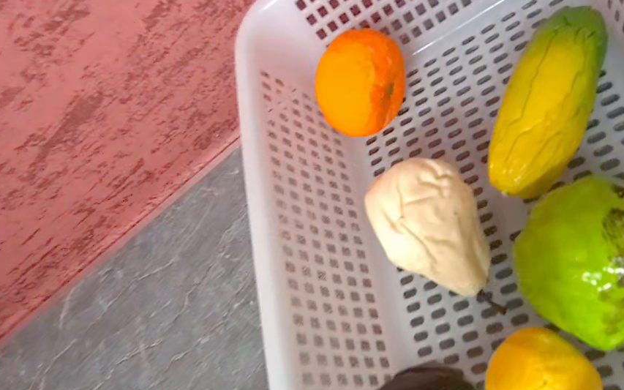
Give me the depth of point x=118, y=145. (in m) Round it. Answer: 0.49 metres
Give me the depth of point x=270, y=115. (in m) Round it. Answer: 0.35 metres
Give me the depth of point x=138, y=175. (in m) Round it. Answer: 0.53 metres
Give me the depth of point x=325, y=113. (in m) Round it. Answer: 0.37 metres
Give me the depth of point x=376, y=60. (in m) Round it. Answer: 0.35 metres
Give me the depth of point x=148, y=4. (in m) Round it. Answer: 0.40 metres
